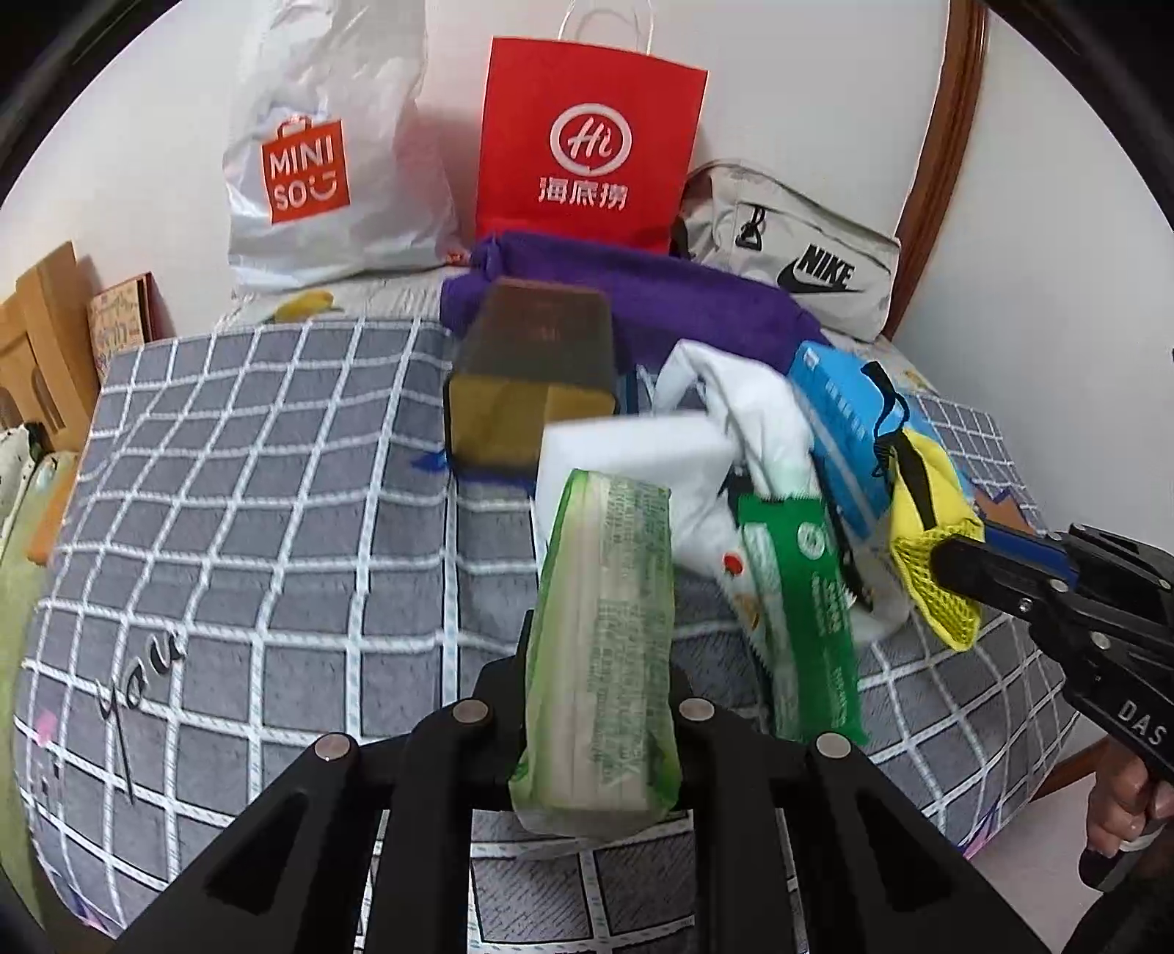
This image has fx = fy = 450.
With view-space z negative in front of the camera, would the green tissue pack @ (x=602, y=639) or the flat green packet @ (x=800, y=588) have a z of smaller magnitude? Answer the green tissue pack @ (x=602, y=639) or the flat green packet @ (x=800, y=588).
the green tissue pack
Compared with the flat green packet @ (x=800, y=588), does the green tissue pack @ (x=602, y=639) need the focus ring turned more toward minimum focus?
yes
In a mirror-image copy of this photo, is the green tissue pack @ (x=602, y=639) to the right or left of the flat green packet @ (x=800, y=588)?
right
